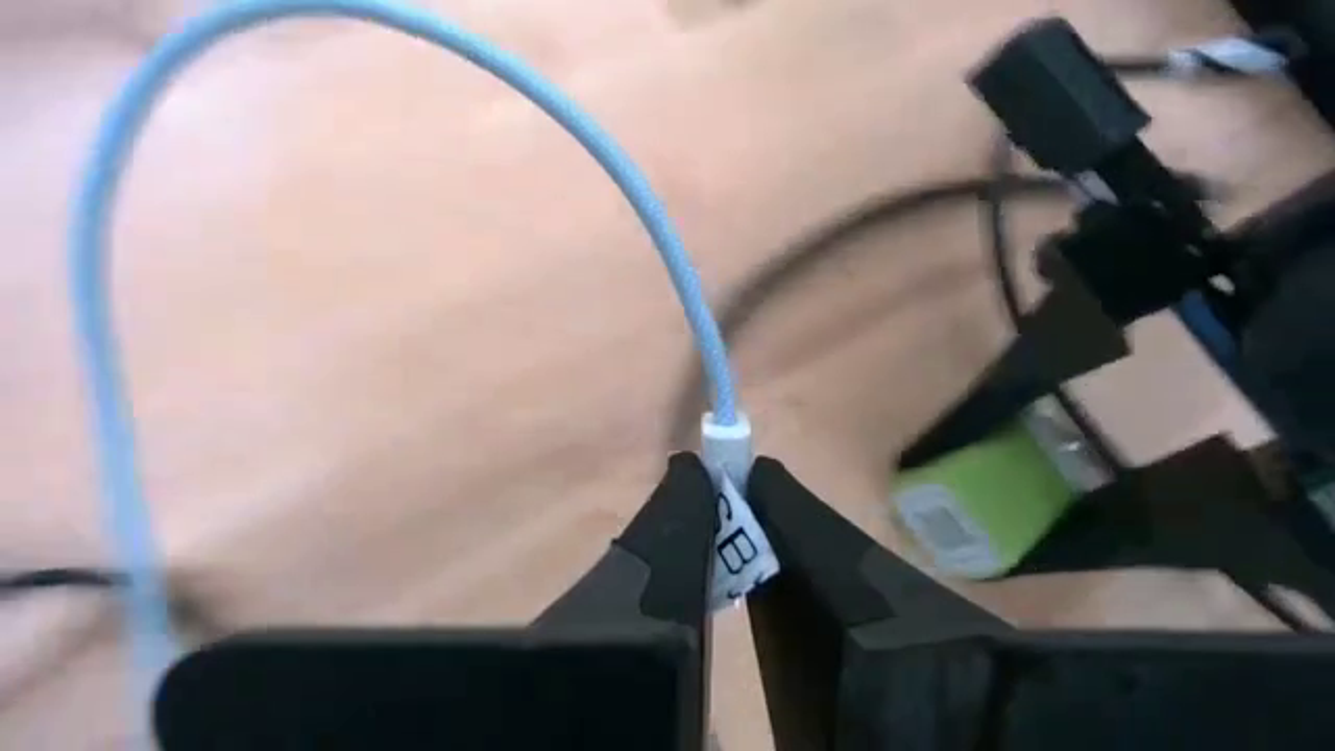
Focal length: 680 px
The white label at pixel <948, 533> is where the white tag at pixel <743, 553> has to end up. Which way does it move, left or right?
Answer: right
Is the green charger block at pixel <981, 501> broader than 4.5 cm? Write 1 for yes and 0 for no.
Answer: 0
What 3D move in camera directions (left/right, up/down, forward/back) takes the white label at pixel <948, 533> to the position of the green charger block at pixel <981, 501>? Report lengths in centimeters. Use signs: + is right and down and forward.
Answer: (0.5, -1.1, -1.1)
To end up at the green charger block at pixel <981, 501>, does the white tag at pixel <743, 553> have to move farther from the camera or closer to it?
Answer: farther
